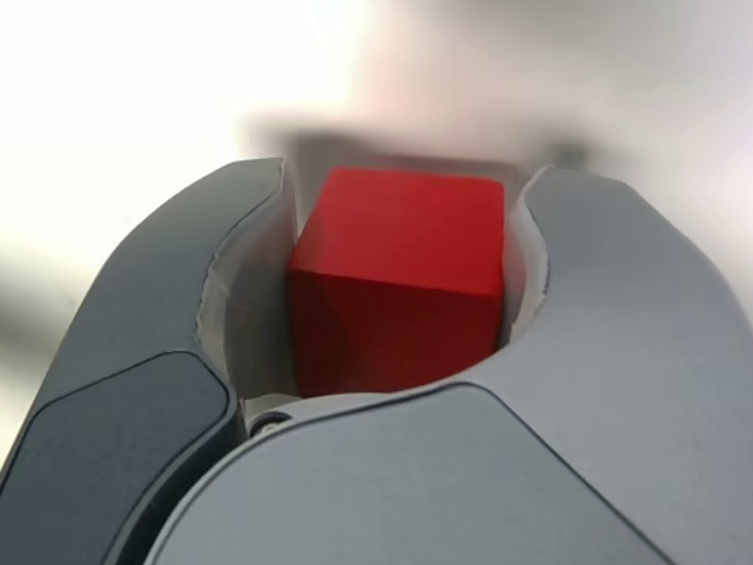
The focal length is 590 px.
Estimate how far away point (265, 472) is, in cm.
5.6
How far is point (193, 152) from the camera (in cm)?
17.2
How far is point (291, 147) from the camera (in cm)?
16.2
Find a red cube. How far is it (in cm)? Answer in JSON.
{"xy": [395, 278], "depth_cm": 10.8}
